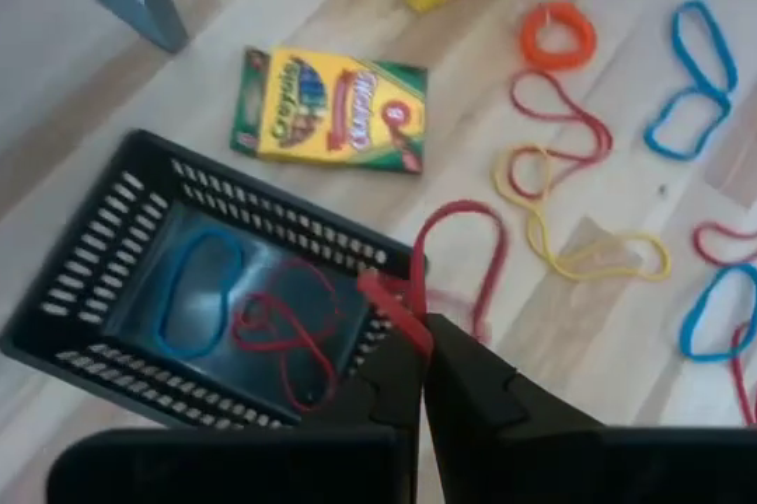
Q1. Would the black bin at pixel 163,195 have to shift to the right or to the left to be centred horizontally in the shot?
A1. right

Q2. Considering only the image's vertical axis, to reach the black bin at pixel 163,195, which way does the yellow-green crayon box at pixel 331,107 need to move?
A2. down

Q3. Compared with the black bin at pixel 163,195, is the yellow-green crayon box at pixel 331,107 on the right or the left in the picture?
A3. right

